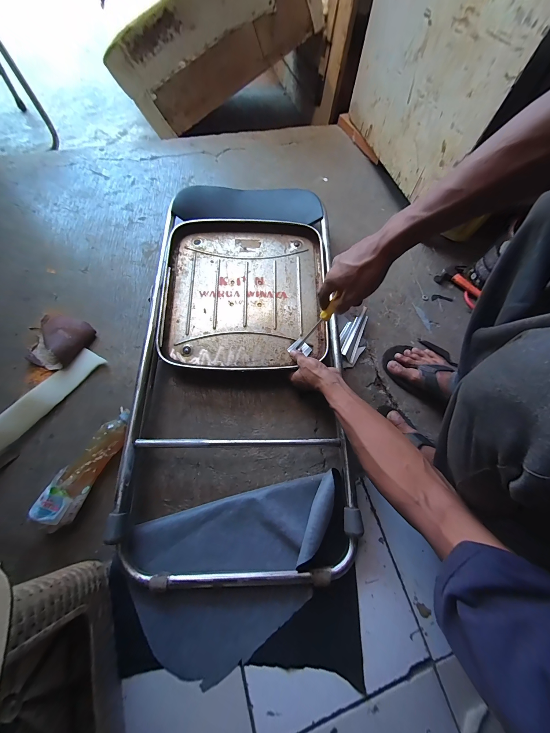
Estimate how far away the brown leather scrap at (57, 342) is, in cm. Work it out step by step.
Endpoints: (30, 330), (95, 330)
Real span ≈ 14.7 cm
Span in pixels = 95 − 30 = 65 px
Focal length ≈ 250 px
Depth = focal length × real span ÷ span in pixels = 250 × 14.7 ÷ 65 = 56.5 cm
